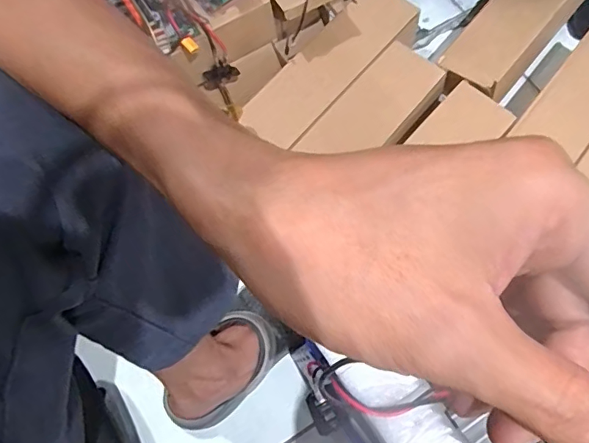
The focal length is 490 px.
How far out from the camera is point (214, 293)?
0.419m

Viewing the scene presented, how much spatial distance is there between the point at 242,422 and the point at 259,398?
34 millimetres

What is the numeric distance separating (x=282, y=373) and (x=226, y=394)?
0.275 feet

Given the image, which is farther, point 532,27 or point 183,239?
point 532,27

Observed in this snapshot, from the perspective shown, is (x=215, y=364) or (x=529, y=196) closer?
(x=529, y=196)

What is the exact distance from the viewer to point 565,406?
108 millimetres

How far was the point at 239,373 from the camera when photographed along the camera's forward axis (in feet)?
1.780

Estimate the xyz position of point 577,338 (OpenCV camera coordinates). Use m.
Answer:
(0.081, 0.033, 0.132)

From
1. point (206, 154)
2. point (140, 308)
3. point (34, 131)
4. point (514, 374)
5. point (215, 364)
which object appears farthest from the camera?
point (215, 364)

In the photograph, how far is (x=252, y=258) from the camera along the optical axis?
0.416 ft

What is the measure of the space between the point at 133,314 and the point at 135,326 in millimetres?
20

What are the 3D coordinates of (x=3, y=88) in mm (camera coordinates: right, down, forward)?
(-117, -54, 208)

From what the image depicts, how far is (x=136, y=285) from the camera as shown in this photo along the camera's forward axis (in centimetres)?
31.5

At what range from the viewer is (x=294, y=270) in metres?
0.120

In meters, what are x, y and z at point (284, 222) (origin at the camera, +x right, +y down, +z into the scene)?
(-0.002, 0.000, 0.122)

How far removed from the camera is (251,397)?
0.613m

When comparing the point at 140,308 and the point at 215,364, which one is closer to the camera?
the point at 140,308

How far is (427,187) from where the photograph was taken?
11.7cm

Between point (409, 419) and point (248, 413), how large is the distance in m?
0.357

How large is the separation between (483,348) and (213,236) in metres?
0.077

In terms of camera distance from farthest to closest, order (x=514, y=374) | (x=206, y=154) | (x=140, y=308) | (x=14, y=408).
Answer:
(x=140, y=308)
(x=14, y=408)
(x=206, y=154)
(x=514, y=374)

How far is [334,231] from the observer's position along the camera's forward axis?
0.387ft

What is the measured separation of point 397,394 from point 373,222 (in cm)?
21.6
